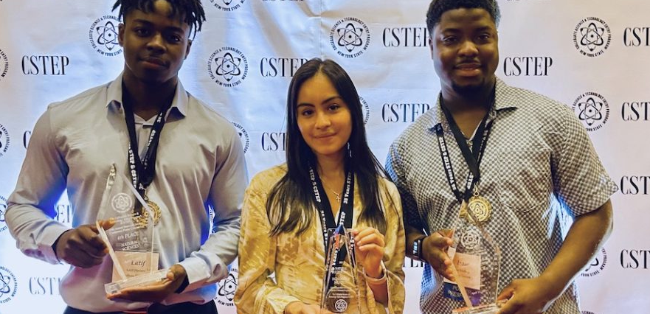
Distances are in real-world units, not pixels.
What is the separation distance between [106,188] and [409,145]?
1.05 metres

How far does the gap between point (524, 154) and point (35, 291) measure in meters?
2.65

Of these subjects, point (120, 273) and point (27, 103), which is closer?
point (120, 273)

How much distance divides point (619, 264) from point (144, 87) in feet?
8.26

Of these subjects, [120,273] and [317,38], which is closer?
[120,273]

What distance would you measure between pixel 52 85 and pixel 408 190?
209cm

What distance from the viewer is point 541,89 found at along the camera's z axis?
117 inches

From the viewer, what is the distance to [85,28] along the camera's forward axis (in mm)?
3010

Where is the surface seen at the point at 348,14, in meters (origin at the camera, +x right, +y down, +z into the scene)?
(0.13, -0.76, 3.00)

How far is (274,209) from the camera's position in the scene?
179cm

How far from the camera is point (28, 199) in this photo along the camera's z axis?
2.04 meters

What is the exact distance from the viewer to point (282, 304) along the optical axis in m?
1.69

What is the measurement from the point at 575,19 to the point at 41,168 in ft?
8.51

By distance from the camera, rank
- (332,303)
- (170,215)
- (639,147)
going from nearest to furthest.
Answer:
1. (332,303)
2. (170,215)
3. (639,147)

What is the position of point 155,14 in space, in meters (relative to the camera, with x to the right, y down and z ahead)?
(-0.59, -0.50, 1.97)

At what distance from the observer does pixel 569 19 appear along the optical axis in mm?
2923

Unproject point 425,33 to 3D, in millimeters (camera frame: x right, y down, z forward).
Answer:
(535, -659, 3004)

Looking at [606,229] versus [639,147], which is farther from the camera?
[639,147]

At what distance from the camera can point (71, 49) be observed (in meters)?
3.01

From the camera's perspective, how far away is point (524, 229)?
180 centimetres

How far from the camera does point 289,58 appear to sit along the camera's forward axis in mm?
3022

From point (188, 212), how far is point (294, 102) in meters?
0.56

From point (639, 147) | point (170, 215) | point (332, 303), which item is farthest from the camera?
point (639, 147)
